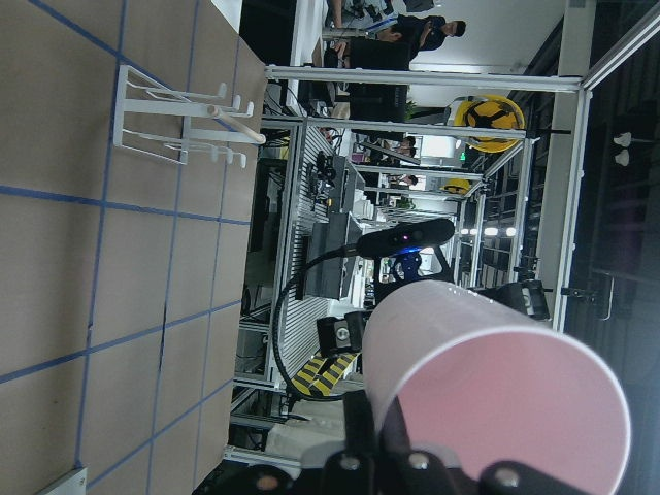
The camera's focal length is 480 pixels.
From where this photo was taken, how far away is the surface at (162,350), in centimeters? Around 101.2 cm.
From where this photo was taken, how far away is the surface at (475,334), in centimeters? Around 12.8 cm.
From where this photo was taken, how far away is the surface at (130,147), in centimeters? Around 81.2 cm.
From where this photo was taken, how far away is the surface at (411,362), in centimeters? Around 12.9 cm.
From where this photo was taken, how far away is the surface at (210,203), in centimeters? Around 117.0 cm.
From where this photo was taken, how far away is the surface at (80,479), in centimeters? Around 77.3 cm.
